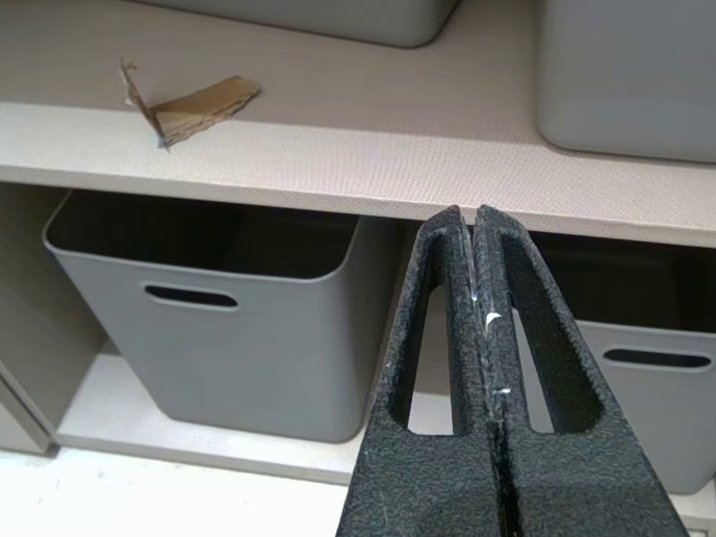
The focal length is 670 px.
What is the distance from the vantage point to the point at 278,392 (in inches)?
26.37

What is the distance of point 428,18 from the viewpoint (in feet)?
1.646

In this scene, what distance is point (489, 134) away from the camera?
0.451 metres

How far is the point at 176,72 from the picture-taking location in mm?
517

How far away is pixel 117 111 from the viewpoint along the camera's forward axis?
0.489 metres

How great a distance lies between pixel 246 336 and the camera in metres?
0.595

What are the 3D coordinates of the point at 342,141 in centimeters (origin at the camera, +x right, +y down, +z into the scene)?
(-0.9, -8.6, 45.4)

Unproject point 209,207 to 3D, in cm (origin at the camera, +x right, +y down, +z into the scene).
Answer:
(-17.0, -7.1, 79.4)

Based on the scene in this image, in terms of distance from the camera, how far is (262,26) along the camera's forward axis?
1.818ft

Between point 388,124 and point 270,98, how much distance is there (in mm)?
92

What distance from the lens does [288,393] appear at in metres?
0.670

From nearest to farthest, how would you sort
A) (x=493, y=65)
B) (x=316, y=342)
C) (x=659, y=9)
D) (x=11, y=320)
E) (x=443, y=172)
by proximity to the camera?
(x=659, y=9)
(x=443, y=172)
(x=493, y=65)
(x=316, y=342)
(x=11, y=320)

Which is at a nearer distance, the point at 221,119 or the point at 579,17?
the point at 579,17

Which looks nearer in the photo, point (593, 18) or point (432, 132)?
point (593, 18)

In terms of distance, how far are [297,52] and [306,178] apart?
5.75 inches

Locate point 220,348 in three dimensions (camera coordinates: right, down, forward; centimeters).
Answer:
(-12.3, 7.1, 62.0)

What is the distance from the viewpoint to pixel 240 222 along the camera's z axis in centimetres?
84.7

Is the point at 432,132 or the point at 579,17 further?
the point at 432,132

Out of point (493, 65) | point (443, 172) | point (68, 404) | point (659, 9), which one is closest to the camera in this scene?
point (659, 9)

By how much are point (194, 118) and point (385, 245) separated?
0.225 meters

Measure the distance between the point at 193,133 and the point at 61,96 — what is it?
113 mm

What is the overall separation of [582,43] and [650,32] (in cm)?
3.7

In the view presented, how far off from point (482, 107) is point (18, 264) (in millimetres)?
469
